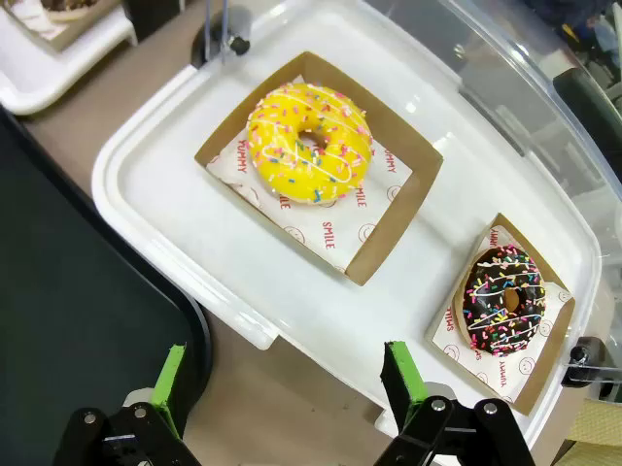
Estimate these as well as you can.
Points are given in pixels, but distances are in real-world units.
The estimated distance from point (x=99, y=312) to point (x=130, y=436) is 17.3 cm.
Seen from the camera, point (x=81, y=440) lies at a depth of 7.4 cm.
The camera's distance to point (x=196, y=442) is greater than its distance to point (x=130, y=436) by 14.4 cm.
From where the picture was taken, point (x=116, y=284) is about 22.9 cm away.
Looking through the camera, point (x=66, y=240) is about 23.0 cm away.
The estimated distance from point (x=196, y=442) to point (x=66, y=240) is 18.2 cm.
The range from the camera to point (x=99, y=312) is 22.4 cm.
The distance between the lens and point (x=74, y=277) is 22.6 cm.
